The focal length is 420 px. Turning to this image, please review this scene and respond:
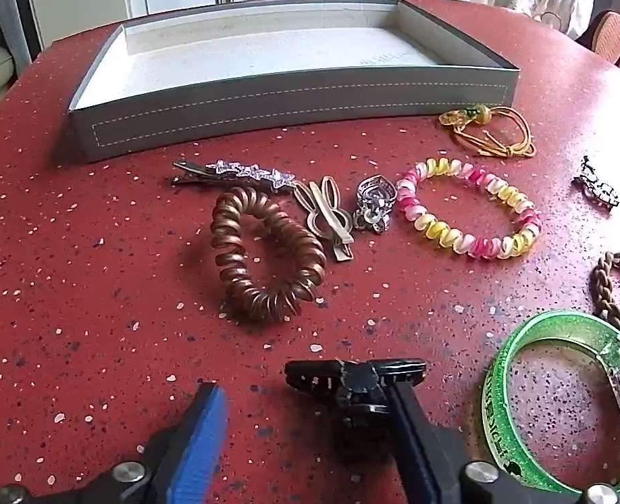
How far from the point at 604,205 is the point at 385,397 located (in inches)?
7.63

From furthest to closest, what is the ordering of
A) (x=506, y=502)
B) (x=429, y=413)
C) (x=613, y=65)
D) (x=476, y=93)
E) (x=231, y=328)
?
(x=613, y=65), (x=476, y=93), (x=231, y=328), (x=429, y=413), (x=506, y=502)

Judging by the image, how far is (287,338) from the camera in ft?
0.468

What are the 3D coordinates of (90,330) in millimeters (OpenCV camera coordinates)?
(-85, 29, 144)

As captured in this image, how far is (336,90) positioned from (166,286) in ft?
0.489

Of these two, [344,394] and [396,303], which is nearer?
[344,394]

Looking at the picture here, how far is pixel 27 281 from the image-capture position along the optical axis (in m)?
0.162

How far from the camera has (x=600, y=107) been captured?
31.2 cm

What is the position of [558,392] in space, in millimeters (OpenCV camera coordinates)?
(91, 49, 125)

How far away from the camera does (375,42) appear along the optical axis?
1.169 feet

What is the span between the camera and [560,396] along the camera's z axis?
124 mm

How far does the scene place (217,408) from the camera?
0.347 feet

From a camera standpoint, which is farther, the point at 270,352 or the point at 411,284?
the point at 411,284

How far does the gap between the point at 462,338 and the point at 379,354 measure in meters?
0.032

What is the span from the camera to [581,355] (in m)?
0.135

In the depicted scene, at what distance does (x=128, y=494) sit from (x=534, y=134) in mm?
299

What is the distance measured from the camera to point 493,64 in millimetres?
271

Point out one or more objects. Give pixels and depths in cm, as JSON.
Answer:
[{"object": "red tabletop", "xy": [30, 296], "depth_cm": 15.6}, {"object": "black clip", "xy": [355, 374], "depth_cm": 11.8}]
